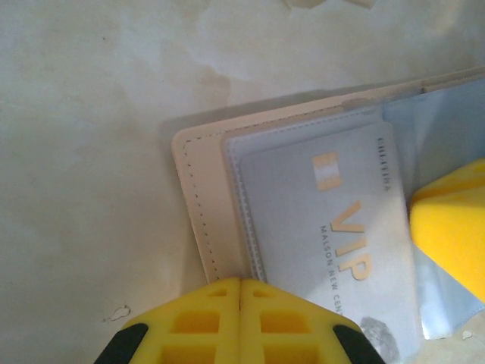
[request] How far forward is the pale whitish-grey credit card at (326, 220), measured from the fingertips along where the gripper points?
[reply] 1.2 centimeters
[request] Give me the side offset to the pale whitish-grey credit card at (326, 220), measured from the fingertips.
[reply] Right: 2.8 centimeters
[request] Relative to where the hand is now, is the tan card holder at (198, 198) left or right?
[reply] Left
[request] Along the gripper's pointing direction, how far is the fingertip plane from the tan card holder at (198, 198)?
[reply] 0.7 centimeters
